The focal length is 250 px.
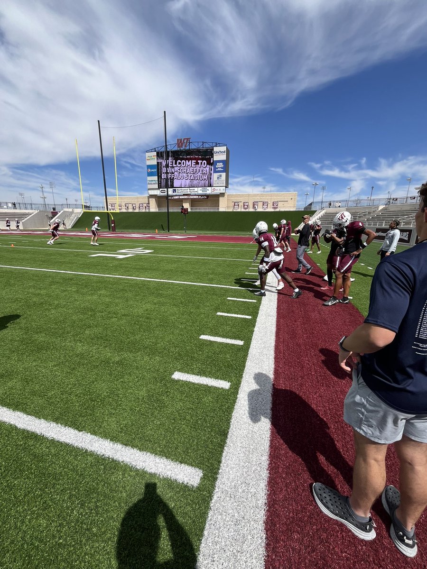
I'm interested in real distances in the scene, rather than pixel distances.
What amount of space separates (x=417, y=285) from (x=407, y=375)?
1.59 ft

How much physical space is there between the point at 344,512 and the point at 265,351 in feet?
7.37

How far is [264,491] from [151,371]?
6.18 ft

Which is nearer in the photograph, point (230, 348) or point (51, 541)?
point (51, 541)

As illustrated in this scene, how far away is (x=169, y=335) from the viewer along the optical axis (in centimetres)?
427

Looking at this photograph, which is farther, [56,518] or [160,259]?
[160,259]

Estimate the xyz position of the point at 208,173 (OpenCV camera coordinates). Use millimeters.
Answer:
(-914, -22564, 49969)

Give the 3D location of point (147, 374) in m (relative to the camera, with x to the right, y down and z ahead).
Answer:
(-0.86, 1.17, 3.19)

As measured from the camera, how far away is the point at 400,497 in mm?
1549

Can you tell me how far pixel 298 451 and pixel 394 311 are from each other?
66.2 inches

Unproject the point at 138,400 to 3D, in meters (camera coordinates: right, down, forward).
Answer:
(-0.83, 1.29, 2.72)

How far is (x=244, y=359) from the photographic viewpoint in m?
3.60

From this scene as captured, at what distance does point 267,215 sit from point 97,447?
1765 inches

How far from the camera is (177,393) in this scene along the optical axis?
2.85 metres

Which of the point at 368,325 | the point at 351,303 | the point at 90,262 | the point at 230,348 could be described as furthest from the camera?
the point at 90,262

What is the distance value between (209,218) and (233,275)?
3722 cm

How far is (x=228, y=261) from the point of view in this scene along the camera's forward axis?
1174 cm

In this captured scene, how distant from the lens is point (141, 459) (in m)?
2.05

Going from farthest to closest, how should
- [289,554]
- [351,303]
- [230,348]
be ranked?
[351,303] > [230,348] > [289,554]

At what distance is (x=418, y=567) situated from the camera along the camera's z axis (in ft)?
4.86

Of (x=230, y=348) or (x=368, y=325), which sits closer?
(x=368, y=325)

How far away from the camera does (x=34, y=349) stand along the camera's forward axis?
12.3ft

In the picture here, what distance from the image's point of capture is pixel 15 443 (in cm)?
218
